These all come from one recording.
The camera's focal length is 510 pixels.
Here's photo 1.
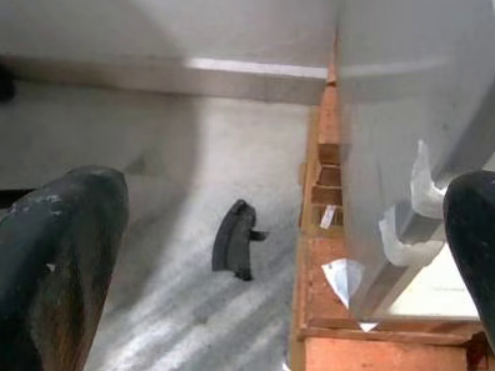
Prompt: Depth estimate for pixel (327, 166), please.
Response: 691 mm

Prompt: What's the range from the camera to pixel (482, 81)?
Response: 171 mm

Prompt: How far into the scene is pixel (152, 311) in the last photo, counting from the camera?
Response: 773 mm

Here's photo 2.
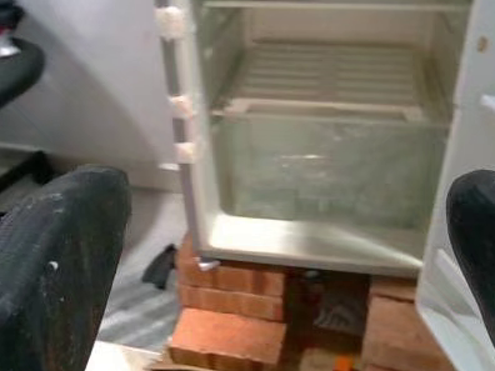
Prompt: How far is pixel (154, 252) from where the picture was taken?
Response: 1213 mm

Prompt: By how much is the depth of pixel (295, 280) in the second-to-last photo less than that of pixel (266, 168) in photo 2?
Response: 134 mm

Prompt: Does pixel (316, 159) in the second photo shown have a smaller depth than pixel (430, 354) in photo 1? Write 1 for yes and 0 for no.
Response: 0

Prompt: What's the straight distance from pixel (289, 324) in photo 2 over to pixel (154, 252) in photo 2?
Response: 395 mm

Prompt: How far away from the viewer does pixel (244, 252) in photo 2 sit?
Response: 876 mm

